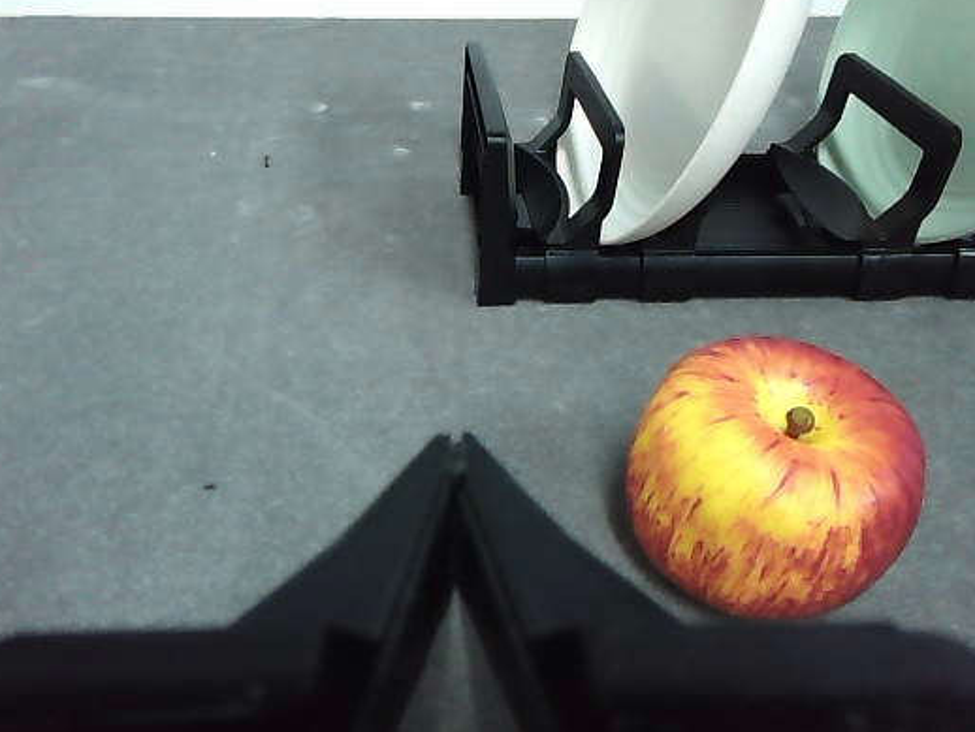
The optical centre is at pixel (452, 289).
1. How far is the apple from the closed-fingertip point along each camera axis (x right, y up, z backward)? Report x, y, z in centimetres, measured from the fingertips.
7.7, -1.3, -8.5
